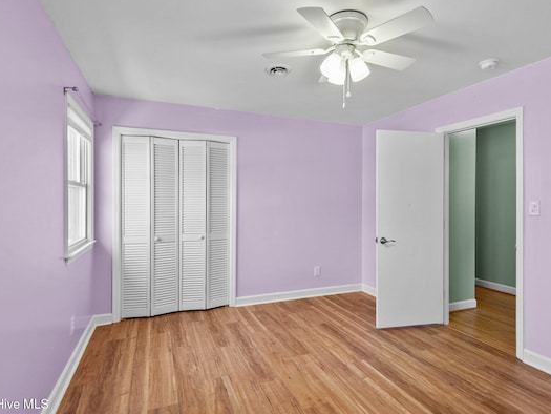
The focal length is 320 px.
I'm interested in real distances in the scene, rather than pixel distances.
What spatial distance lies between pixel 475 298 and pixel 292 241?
8.26 ft

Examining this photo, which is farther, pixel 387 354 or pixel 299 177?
pixel 299 177

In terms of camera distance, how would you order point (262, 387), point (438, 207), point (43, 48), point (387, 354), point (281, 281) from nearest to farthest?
point (43, 48)
point (262, 387)
point (387, 354)
point (438, 207)
point (281, 281)

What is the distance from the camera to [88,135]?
311 centimetres

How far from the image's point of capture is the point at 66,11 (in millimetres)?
1873

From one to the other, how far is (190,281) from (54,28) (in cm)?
264

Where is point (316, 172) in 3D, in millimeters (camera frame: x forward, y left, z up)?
(4354, -564, 470)

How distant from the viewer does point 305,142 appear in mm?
4290

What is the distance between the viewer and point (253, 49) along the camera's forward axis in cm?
231

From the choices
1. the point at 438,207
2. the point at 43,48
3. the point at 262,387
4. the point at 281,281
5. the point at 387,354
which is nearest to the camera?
the point at 43,48

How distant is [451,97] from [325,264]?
2538mm

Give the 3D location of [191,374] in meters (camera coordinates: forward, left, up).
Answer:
(2.44, 0.63, -1.25)

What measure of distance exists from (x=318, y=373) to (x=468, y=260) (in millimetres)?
2490

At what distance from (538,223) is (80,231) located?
3.96 meters

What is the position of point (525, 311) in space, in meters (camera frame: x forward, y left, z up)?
(2.53, -2.03, -0.85)

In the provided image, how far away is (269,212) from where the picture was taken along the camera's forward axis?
4111 millimetres

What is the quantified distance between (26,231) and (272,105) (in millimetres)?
2700

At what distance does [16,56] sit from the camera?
4.92ft

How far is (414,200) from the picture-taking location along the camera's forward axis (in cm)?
328

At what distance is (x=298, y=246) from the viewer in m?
4.27

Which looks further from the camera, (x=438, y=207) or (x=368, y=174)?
(x=368, y=174)

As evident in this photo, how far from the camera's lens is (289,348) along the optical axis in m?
2.84

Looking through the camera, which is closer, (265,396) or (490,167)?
(265,396)
